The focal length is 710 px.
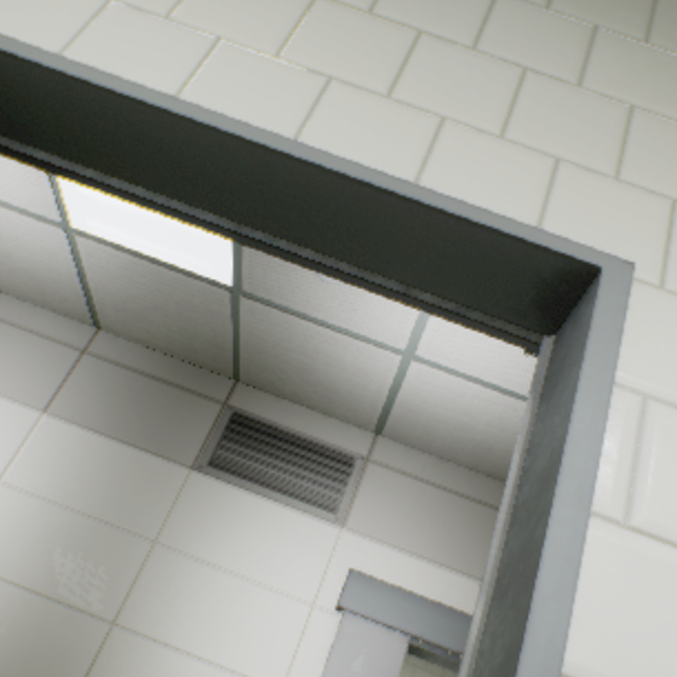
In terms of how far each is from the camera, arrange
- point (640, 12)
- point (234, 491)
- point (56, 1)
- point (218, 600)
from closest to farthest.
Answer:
point (56, 1) < point (640, 12) < point (218, 600) < point (234, 491)

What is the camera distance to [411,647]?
13.0ft

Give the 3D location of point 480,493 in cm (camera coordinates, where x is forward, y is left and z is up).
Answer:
(452, -93, -102)

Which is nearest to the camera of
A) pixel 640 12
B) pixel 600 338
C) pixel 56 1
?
pixel 600 338

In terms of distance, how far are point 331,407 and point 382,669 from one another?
1.62 metres

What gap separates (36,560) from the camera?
3956mm

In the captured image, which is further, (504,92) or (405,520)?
(405,520)

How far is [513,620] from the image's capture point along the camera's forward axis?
1006 mm

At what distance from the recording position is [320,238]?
154 centimetres

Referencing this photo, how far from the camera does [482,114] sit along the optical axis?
154 centimetres

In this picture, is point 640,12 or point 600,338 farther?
point 640,12

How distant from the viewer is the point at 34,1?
1552mm

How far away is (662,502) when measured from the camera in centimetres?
109

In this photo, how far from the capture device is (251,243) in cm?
167

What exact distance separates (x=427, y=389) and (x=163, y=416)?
68.0 inches

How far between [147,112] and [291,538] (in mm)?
3232

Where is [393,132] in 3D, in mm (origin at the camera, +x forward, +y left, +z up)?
(1477, -114, 409)

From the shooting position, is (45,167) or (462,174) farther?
(45,167)

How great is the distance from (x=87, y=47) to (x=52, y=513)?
10.8 feet

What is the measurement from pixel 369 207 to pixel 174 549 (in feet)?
10.6

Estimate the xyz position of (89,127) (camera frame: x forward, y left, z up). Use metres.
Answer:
(1.52, 0.51, 0.43)

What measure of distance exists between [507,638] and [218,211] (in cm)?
105

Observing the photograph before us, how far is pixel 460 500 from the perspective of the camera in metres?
4.48
